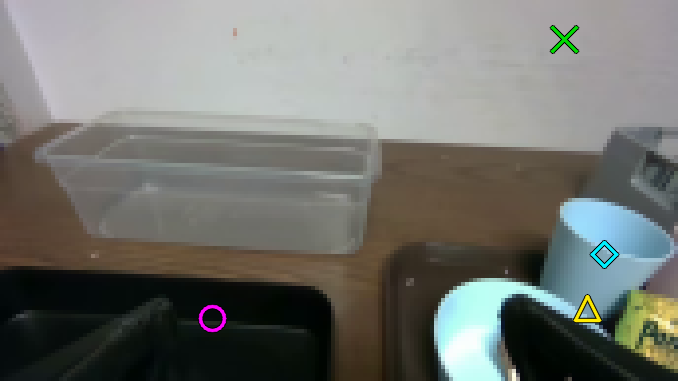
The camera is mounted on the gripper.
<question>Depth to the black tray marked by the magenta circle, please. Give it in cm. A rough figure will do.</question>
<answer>28</answer>
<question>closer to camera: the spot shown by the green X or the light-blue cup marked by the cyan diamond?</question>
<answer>light-blue cup marked by the cyan diamond</answer>
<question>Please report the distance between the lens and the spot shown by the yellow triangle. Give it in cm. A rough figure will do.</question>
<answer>28</answer>
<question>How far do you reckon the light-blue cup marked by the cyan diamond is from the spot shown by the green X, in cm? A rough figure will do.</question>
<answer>42</answer>
